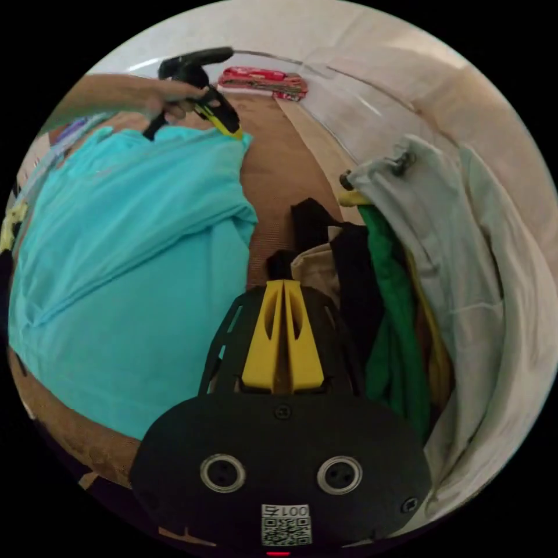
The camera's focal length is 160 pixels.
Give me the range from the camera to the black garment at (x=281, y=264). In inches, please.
approximately 6.7 in
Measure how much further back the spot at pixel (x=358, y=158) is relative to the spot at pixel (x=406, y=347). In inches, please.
approximately 11.1 in
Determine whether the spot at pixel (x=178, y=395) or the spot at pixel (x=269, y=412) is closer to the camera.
the spot at pixel (x=269, y=412)
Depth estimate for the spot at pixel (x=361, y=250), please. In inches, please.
approximately 5.3 in
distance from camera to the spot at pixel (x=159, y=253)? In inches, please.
approximately 5.9 in
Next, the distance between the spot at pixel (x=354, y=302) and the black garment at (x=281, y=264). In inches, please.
approximately 3.3 in
